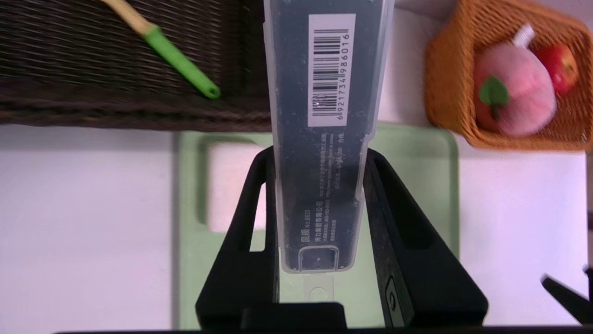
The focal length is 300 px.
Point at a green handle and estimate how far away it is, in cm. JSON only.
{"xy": [155, 38], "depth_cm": 26.9}
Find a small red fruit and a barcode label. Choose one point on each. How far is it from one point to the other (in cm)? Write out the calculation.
Small red fruit: at (554, 56), depth ≈ 43.1 cm
Barcode label: at (330, 26), depth ≈ 8.3 cm
Offset in the image plane ≈ 38.9 cm
Depth offset = 43.1 − 8.3 = 34.8 cm
Total distance = √(offset in the image plane² + depth offset²) = √(38.9² + 34.8²) = 52.2 cm
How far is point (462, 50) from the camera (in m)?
0.354
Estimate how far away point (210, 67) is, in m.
0.302
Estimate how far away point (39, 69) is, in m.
0.246
